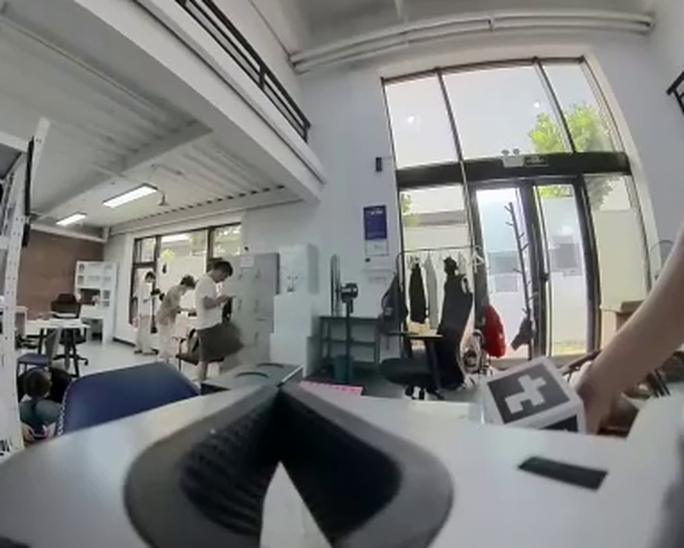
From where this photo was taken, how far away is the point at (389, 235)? 3.69m
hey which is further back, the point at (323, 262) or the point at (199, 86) the point at (323, 262)
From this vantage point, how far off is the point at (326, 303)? 3.78m
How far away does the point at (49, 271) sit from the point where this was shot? 3.52m
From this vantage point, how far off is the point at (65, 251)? 3.85m
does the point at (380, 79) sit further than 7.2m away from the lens nope
